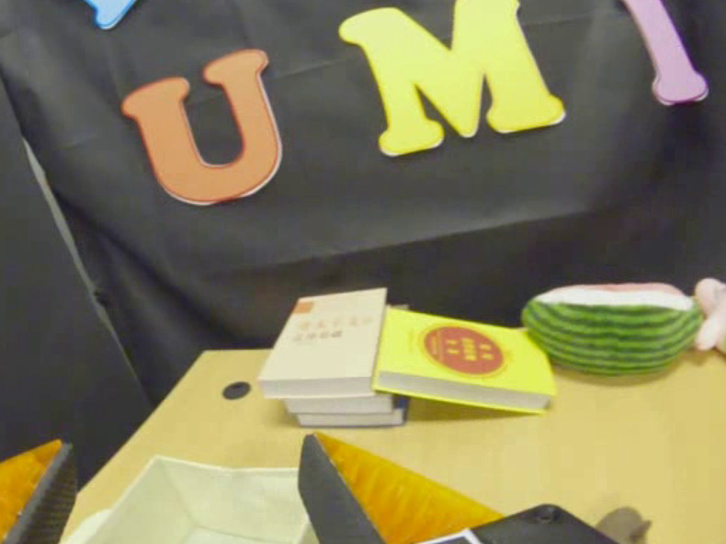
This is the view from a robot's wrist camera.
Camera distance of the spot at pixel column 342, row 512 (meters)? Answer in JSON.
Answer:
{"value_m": 0.106}
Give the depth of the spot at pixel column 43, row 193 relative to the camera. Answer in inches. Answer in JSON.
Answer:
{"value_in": 36.7}
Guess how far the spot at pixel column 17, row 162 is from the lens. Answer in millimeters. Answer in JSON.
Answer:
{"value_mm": 846}
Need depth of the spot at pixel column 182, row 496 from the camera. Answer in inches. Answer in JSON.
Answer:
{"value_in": 17.4}
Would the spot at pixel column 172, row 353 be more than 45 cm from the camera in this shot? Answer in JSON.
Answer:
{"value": true}
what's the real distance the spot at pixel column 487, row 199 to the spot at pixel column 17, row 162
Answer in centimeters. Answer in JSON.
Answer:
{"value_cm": 105.0}
